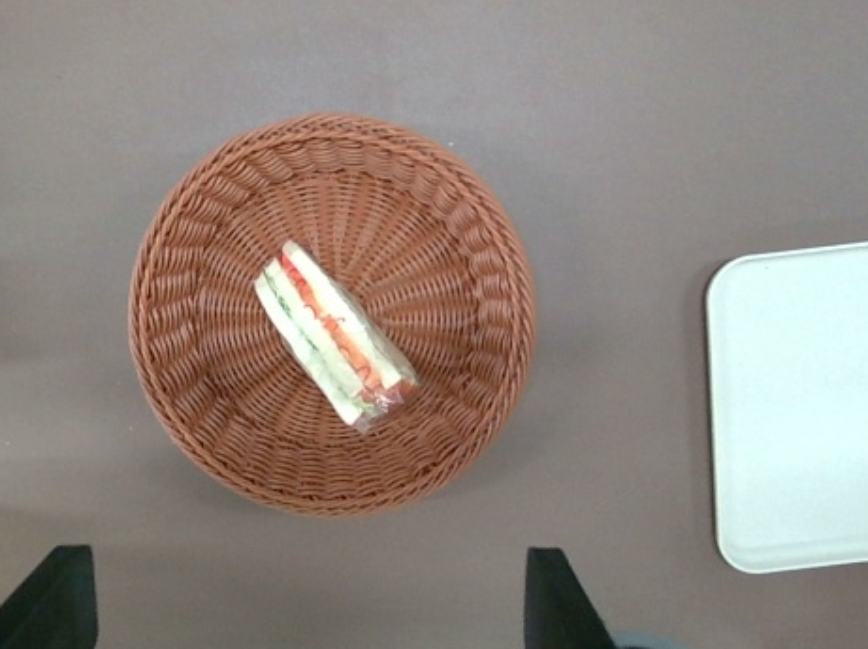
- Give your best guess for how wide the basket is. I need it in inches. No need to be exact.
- Roughly 11 in.
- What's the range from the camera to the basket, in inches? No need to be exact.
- Around 22 in.
